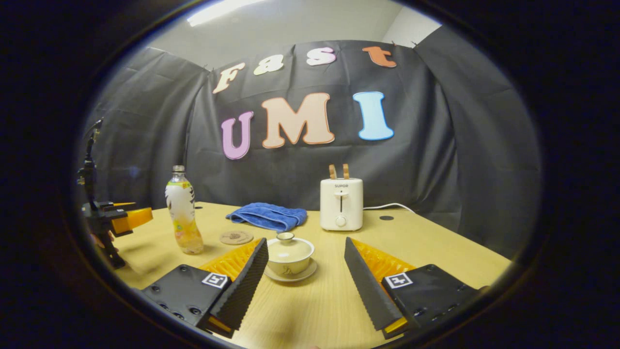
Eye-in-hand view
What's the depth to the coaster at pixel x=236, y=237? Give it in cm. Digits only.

37.3

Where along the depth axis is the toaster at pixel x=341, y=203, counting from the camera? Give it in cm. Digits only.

45.0

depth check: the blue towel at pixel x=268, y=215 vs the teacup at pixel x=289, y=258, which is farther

blue towel

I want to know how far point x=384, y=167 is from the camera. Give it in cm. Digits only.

69.3

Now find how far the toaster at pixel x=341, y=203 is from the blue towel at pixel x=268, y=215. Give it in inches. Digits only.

9.9

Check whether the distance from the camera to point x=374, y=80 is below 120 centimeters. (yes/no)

Yes

